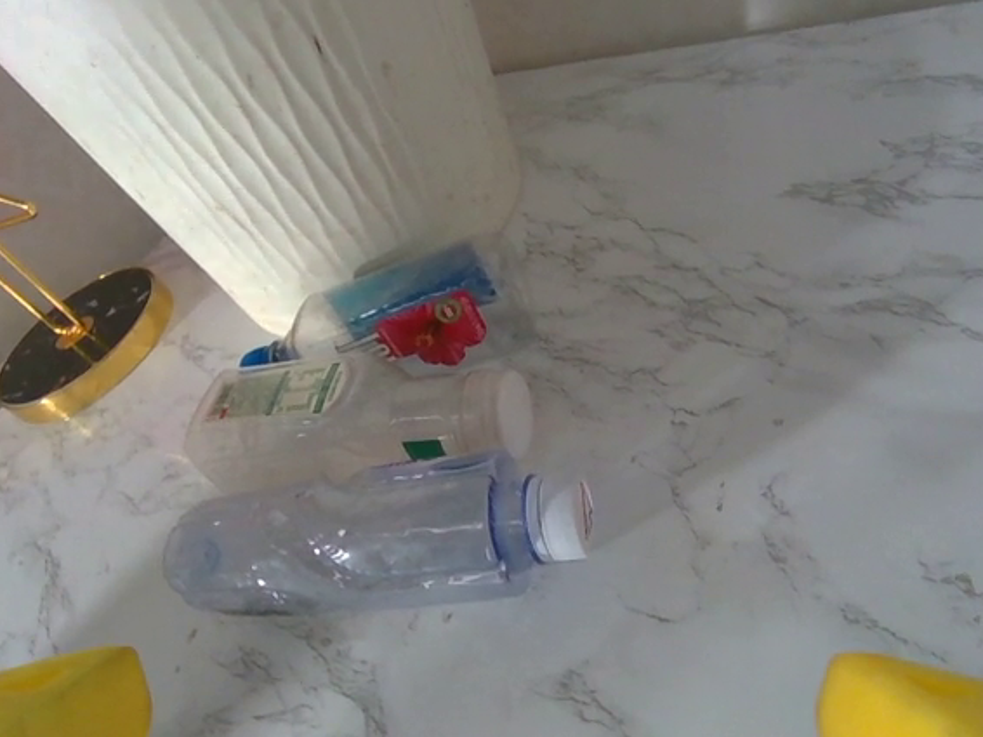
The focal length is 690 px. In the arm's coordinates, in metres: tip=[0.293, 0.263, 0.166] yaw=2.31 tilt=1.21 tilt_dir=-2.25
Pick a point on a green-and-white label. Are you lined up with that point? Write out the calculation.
Green-and-white label: at (303, 390)
Where the gripper would land if it went straight down: below the picture
Gap right in the picture ≈ -0.123 m
Gap up in the picture ≈ 0.183 m
Picture right, in the arm's axes = (cos(yaw), sin(yaw)) = (cos(2.31), sin(2.31)) = (-0.674, 0.739)
Picture up, in the arm's axes = (-sin(yaw), cos(yaw)) = (-0.739, -0.674)
Move = gap right × picture right + gap up × picture up = -0.123 × (-0.674, 0.739) + 0.183 × (-0.739, -0.674) = (-0.052, -0.214) m
Goal = tip + move = (0.293, 0.263) + (-0.052, -0.214) = (0.241, 0.049) m
Distance to move = √((-0.052)² + (-0.214)²) = 0.220 m
Lined up (within 0.02 m)? 0.220 ≥ 0.02, so no
